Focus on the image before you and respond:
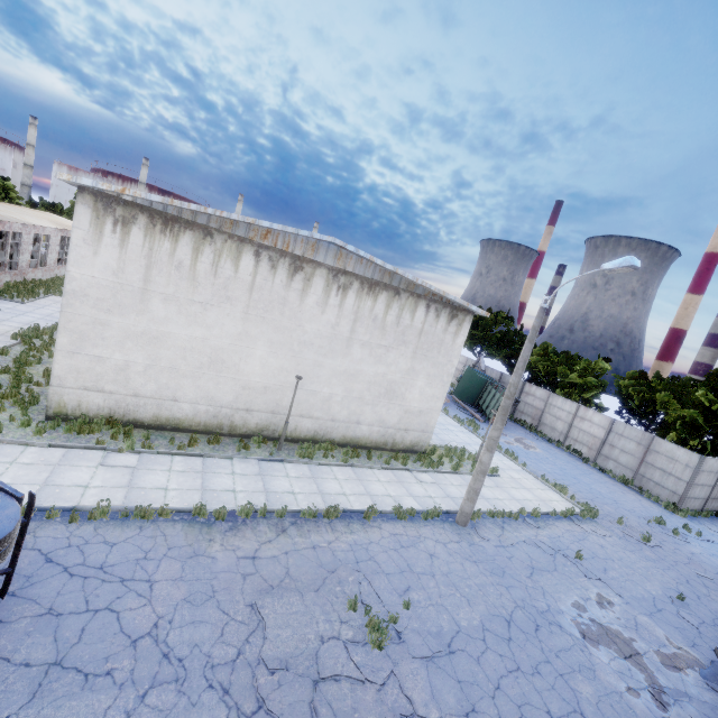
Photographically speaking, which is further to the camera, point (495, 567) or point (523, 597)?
point (495, 567)

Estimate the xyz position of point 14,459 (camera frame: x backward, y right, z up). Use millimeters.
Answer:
(-10266, -9865, -2871)

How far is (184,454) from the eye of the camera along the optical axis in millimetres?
12836

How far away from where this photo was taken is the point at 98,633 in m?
6.61

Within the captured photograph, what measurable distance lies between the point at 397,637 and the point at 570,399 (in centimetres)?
2918

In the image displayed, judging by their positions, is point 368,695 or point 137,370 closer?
point 368,695

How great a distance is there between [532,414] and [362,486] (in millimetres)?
24472

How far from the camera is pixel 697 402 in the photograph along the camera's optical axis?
80.7 feet

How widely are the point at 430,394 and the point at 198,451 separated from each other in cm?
1101

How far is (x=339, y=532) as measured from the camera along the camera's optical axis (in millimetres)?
11266

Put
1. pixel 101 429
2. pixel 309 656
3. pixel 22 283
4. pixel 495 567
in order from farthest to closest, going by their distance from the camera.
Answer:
pixel 22 283 > pixel 101 429 > pixel 495 567 > pixel 309 656

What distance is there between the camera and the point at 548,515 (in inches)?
654

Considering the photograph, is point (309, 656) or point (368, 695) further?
point (309, 656)

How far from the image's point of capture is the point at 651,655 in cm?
1001

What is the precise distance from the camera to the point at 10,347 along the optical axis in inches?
688

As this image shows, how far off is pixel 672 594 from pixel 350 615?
13.0 meters

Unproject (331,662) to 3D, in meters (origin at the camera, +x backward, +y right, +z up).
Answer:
(-7.28, -0.56, -6.15)

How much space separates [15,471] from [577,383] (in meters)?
37.8

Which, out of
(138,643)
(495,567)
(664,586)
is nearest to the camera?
(138,643)

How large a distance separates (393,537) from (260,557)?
174 inches

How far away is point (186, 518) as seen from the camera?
9961mm

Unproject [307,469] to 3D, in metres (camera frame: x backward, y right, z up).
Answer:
(-14.41, -2.05, -4.44)

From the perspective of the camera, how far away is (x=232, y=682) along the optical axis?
21.2 feet
